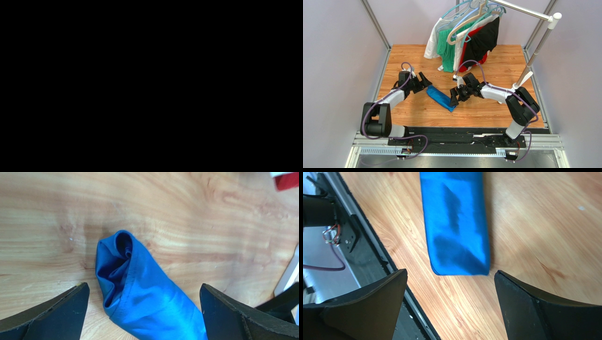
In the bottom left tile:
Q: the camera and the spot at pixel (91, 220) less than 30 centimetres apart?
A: Yes.
